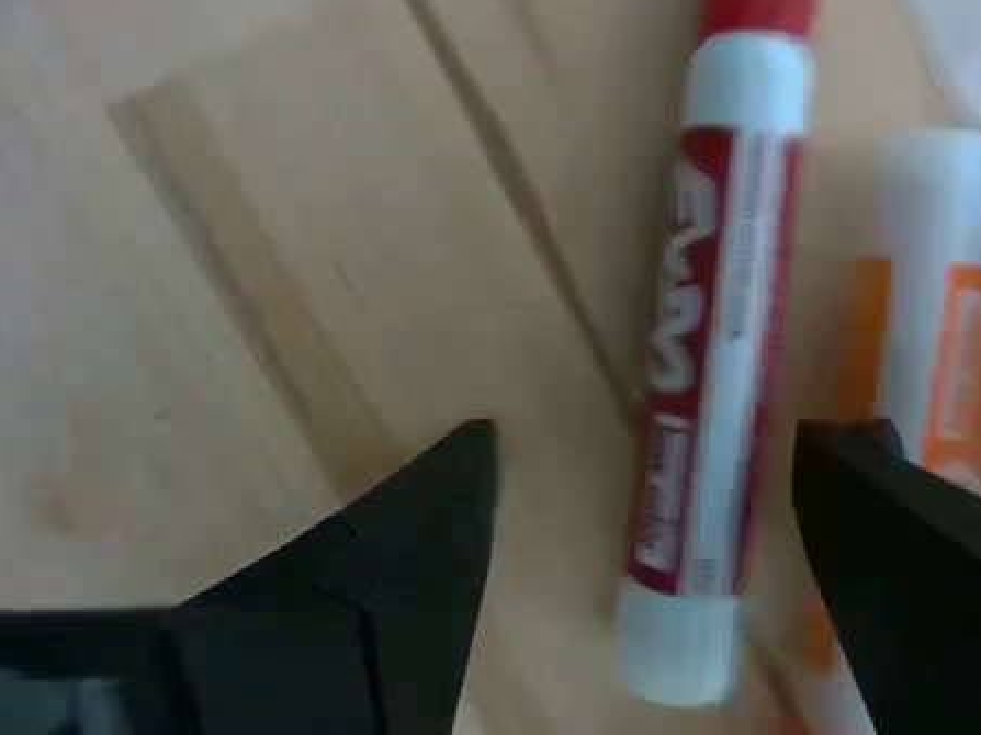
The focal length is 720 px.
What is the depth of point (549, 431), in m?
0.11
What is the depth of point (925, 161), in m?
0.11
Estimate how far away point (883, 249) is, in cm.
11.4
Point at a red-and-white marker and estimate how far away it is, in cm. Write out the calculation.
Position in the image: (747, 119)
Opposite edges: (658, 313), (780, 329)
Span in pixels = sqrt((780 - 658)^2 + (329 - 313)^2) = 123 px
True span ≈ 1.7 cm
Depth = focal length * true span / span in pixels = 720 * 1.7 / 123 = 10.0 cm
